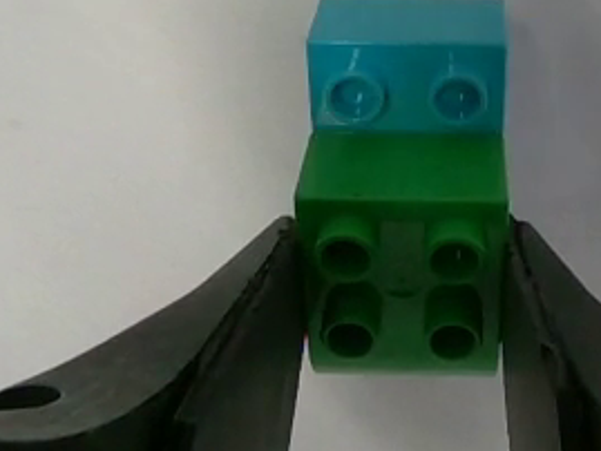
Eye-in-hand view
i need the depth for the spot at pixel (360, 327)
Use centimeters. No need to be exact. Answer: 14 cm
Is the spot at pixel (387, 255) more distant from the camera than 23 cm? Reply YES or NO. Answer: NO
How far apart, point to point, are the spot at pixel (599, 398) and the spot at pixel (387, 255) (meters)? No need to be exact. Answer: 0.06 m
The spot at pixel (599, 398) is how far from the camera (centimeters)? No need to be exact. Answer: 7 cm
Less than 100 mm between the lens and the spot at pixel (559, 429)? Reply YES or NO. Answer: YES
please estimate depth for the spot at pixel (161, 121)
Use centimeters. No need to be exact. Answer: 22 cm
